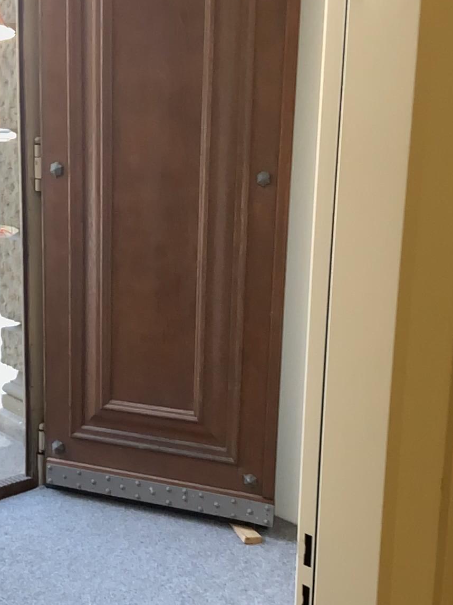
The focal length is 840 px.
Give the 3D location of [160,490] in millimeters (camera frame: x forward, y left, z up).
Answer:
(3750, 300, -846)

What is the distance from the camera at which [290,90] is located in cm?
328

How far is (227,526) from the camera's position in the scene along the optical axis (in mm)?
3647

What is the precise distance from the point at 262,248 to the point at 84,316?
0.88 metres

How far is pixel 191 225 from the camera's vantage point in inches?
138

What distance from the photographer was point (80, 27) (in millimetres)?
3552

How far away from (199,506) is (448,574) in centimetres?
228

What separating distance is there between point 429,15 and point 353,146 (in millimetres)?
176

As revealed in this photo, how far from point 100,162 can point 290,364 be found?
1.18 meters

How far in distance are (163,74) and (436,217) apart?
252 cm

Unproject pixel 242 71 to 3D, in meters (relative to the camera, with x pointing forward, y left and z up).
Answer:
(3.33, -0.06, 0.90)

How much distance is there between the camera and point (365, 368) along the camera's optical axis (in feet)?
3.62

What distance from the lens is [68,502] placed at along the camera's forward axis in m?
3.88

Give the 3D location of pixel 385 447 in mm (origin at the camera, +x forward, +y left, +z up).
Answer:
(1097, -207, -189)

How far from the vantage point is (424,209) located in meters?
1.12

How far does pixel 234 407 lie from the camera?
357 centimetres

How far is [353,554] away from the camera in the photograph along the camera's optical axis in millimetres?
1149

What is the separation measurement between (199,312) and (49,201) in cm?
88
